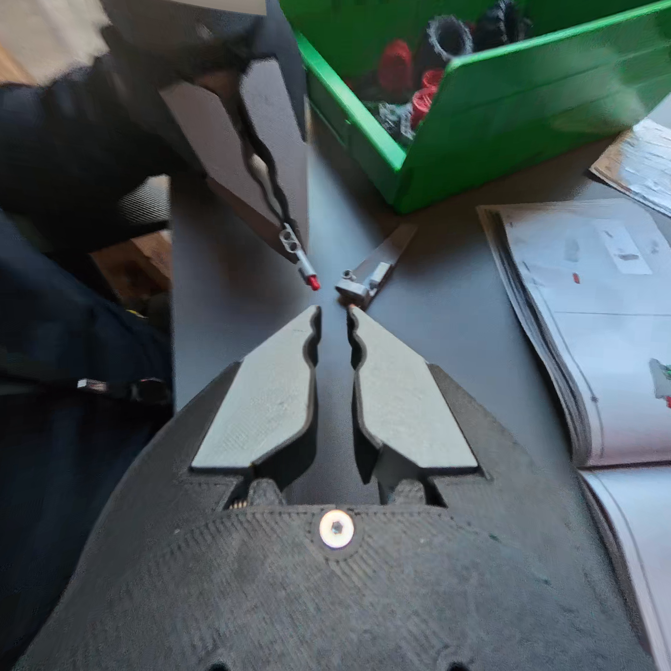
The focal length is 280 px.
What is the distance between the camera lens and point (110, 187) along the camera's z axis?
0.262 metres

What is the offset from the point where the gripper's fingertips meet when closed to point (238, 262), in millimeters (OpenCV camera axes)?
(-72, -41, 58)

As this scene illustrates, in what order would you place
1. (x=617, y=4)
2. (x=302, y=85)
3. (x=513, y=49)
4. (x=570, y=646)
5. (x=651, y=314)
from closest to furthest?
(x=570, y=646)
(x=513, y=49)
(x=302, y=85)
(x=651, y=314)
(x=617, y=4)

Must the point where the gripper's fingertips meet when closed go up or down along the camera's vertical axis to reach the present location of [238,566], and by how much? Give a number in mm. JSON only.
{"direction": "down", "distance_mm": 51}

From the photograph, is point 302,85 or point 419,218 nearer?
point 302,85

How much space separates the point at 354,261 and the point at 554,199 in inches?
7.06

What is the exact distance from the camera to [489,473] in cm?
6.3

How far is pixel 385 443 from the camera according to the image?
6.9 centimetres

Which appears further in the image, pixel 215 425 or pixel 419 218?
pixel 419 218

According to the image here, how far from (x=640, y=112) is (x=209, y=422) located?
0.407 metres

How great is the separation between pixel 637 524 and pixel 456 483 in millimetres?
153

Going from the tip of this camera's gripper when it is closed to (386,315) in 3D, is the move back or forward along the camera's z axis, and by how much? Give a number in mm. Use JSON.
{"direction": "forward", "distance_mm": 41}

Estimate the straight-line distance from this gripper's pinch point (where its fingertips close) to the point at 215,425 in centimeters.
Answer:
9.3

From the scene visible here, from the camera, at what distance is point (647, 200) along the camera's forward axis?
0.234m

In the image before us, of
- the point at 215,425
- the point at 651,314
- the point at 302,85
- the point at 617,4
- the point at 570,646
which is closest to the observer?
the point at 570,646

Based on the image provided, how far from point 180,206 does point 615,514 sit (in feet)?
1.125

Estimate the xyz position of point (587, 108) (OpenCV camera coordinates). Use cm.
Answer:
(18.3, -16.5, 20.4)

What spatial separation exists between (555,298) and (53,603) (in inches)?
14.47

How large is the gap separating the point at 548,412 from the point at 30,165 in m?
0.437

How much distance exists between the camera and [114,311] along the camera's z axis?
27.3 cm

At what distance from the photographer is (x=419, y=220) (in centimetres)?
22.7

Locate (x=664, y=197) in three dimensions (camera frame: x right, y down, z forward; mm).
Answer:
(274, -115, 235)

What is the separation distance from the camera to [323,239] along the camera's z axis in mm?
219

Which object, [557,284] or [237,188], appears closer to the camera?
[237,188]

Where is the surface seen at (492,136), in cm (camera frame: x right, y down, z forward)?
(10.3, -13.0, 18.4)

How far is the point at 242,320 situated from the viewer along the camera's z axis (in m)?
0.192

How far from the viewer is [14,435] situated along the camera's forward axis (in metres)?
0.164
